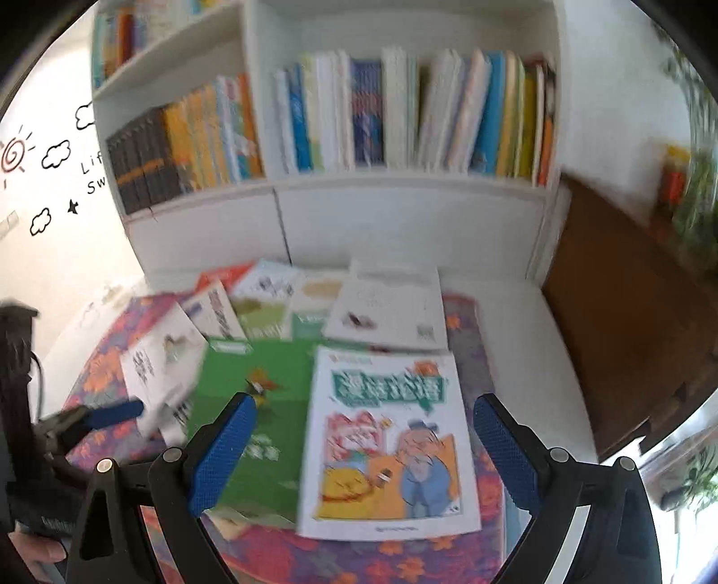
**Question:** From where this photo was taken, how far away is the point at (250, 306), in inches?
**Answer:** 16.9

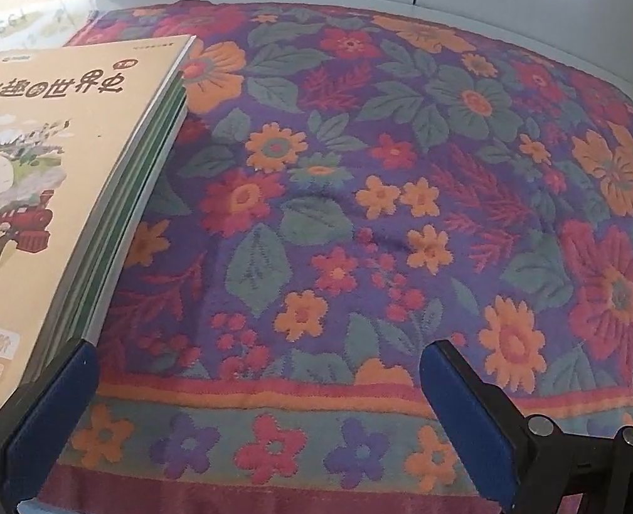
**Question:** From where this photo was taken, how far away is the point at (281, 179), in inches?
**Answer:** 9.1

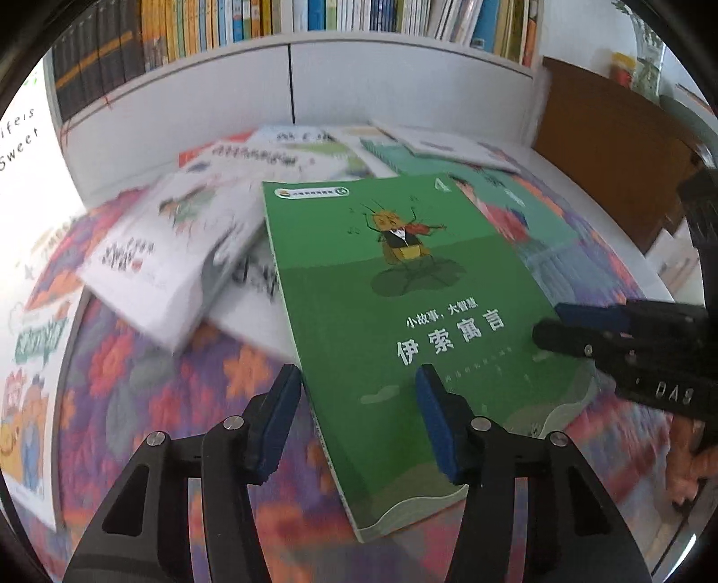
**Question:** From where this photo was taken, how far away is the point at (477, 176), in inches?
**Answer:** 10.4

